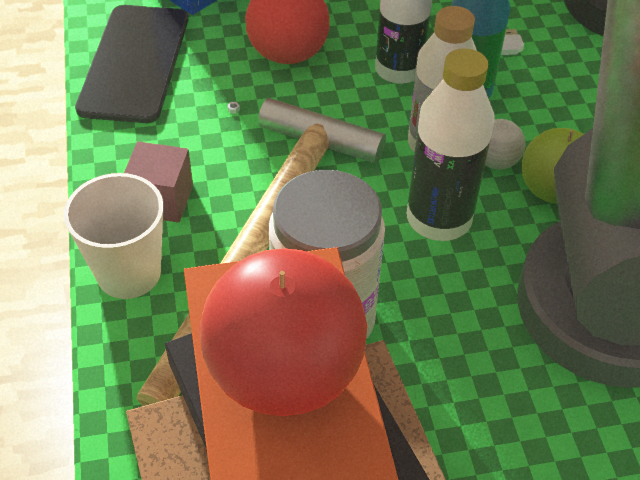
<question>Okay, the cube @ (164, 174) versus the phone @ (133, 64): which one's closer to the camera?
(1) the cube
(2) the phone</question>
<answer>1</answer>
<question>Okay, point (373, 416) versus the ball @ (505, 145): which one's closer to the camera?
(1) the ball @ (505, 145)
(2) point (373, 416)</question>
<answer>2</answer>
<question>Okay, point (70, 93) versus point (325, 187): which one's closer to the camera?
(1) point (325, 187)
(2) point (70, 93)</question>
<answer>1</answer>
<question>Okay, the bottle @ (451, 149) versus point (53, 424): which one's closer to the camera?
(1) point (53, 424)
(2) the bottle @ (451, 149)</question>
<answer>2</answer>
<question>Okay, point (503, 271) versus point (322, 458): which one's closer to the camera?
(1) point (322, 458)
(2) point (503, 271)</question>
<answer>1</answer>
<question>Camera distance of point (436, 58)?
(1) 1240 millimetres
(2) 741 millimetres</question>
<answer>2</answer>
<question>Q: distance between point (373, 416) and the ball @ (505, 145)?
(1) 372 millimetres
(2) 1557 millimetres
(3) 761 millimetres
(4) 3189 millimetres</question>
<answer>1</answer>
